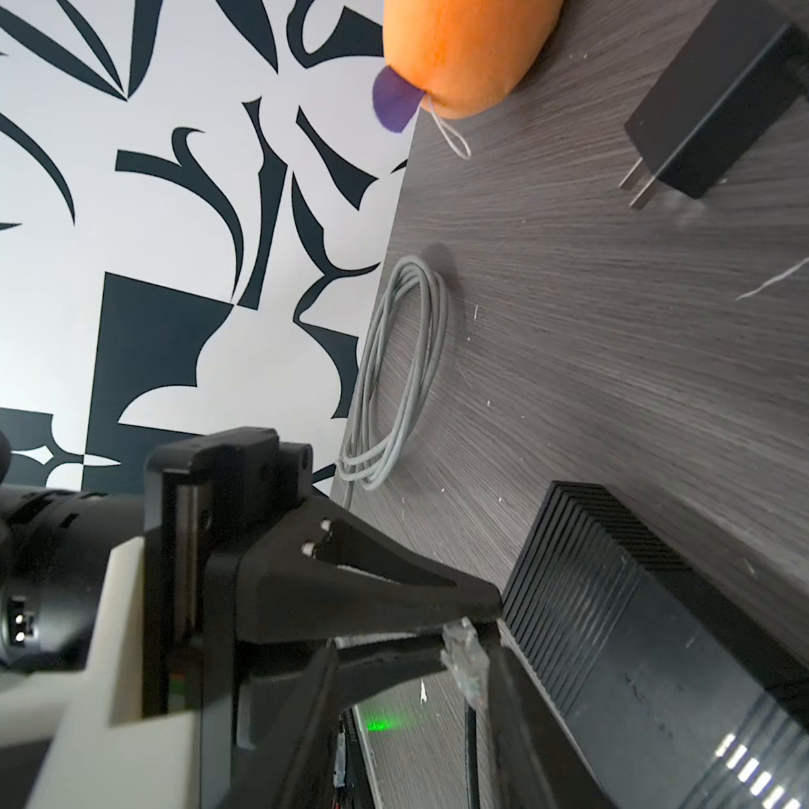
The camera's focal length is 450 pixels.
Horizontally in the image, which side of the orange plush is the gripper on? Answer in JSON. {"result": "left"}
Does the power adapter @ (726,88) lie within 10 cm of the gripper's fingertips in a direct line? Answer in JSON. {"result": false}
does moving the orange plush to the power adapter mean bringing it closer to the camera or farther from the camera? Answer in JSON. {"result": "closer"}
